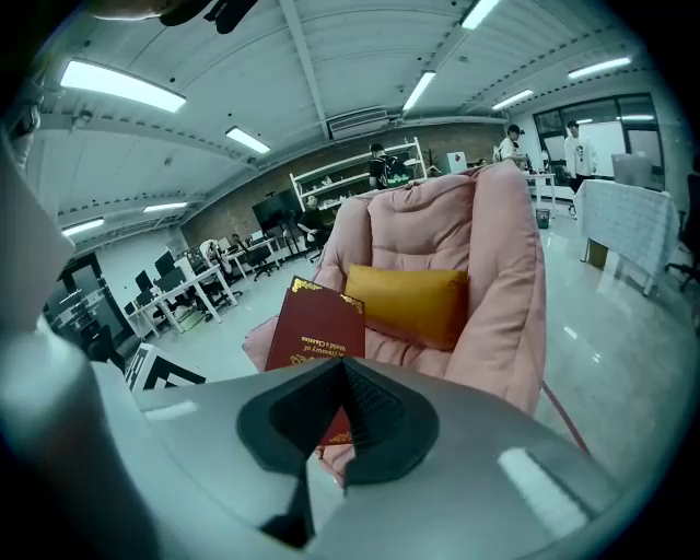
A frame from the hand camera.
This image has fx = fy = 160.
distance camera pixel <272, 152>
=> 3289 mm
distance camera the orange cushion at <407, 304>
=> 394 mm
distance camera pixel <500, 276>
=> 248 mm
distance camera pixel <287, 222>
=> 3866 mm
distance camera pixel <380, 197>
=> 569 mm
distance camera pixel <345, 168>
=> 3545 mm
